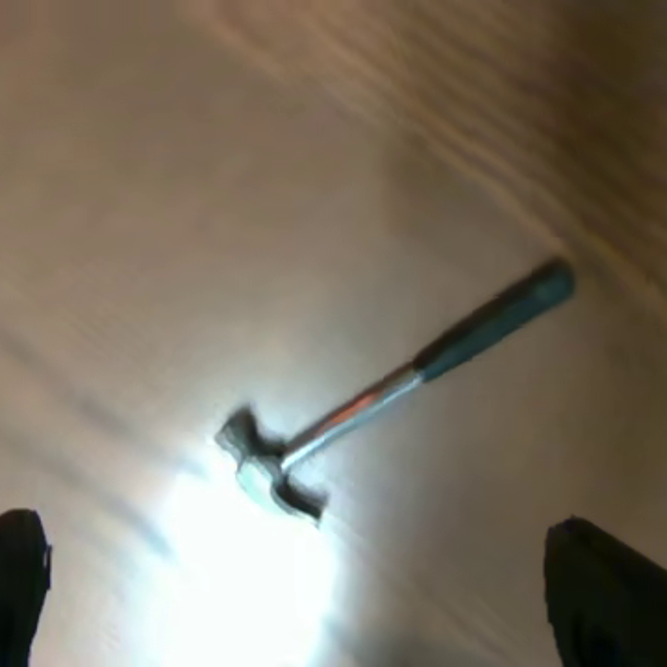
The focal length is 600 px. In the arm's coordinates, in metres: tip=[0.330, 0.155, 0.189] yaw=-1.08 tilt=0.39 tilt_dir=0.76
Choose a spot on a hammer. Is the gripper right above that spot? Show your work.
Hammer: at (388, 401)
Spot straight below the gripper: (341, 369)
Error right in the image ≈ 0.024 m
Error up in the image ≈ -0.015 m
Image right, in the arm's axes = (cos(yaw), sin(yaw)) = (cos(-1.08), sin(-1.08)) = (0.471, -0.882)
Image up, in the arm's axes = (-sin(yaw), cos(yaw)) = (0.882, 0.471)
Move = error right × image right + error up × image up = 0.024 × (0.471, -0.882) + (-0.015) × (0.882, 0.471) = (-0.002, -0.028) m
Goal = tip + move = (0.330, 0.155) + (-0.002, -0.028) = (0.328, 0.127) m
Distance to move = √((-0.002)² + (-0.028)²) = 0.028 m
Lined up (within 0.02 m)? 0.028 ≥ 0.02, so no
